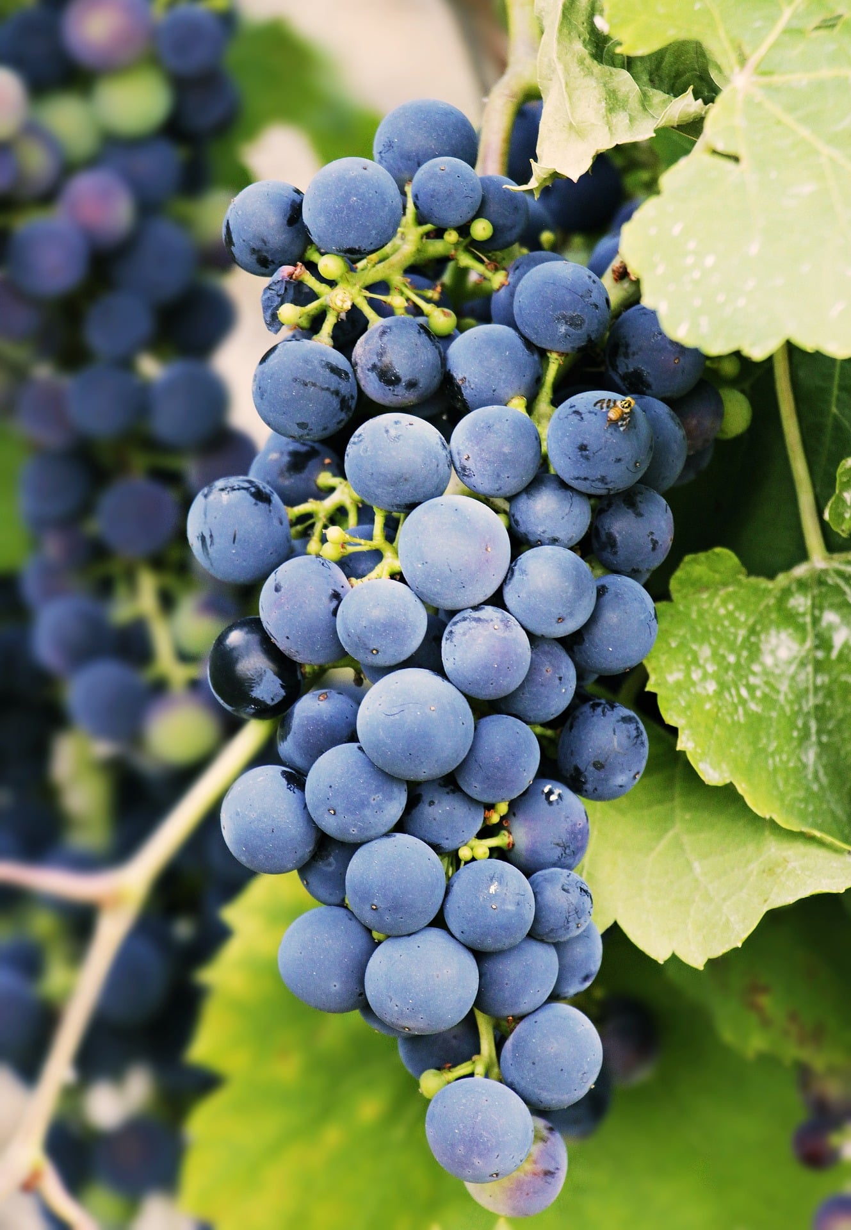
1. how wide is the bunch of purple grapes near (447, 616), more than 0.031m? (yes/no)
yes
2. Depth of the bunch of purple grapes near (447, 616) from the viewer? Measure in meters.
Maybe 0.20m.
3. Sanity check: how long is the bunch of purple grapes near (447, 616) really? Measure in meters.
Approximately 0.14m.
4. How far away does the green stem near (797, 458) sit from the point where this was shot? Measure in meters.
It's roughly 0.25m from the lens.
